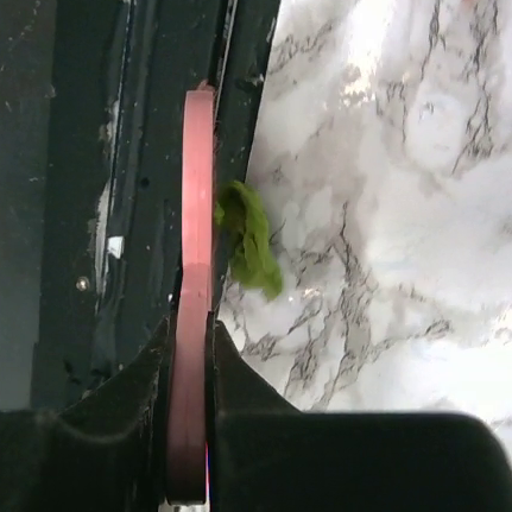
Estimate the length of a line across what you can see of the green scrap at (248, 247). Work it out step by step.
Actual size ≈ 6.4 cm
Opposite edges: (229, 181), (261, 288)
Size in pixels = √((261 - 229)² + (288 - 181)²) = 112 px
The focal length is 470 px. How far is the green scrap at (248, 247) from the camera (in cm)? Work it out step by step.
Distance from the camera = focal length · actual size / size in pixels = 470 · 6.4 / 112 = 26.9 cm
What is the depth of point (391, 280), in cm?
24.4
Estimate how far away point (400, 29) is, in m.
0.22
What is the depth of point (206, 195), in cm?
15.2
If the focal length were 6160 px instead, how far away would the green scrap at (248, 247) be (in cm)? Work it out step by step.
Distance from the camera = focal length · actual size / size in pixels = 6160 · 6.4 / 112 = 352.0 cm
